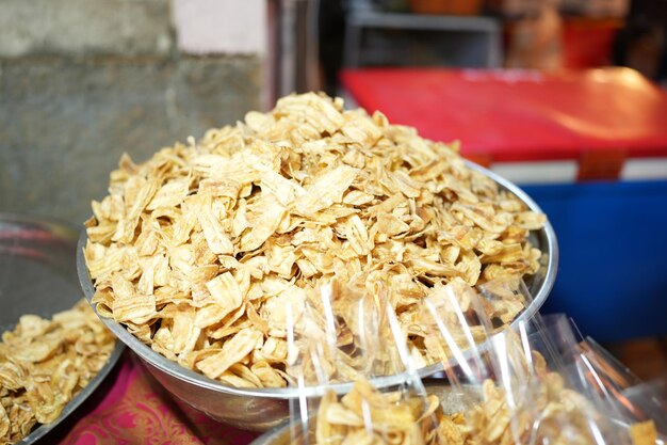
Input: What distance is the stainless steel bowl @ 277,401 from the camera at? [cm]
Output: 80.4cm.
